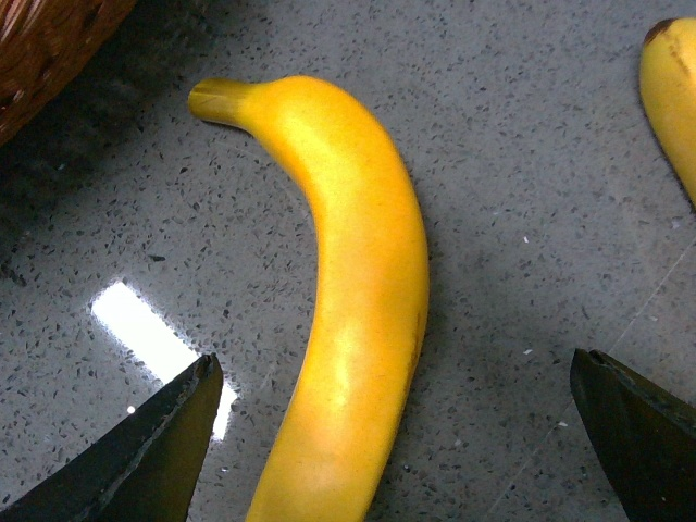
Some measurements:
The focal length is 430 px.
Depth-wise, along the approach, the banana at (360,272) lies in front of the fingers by 3.8 centimetres.
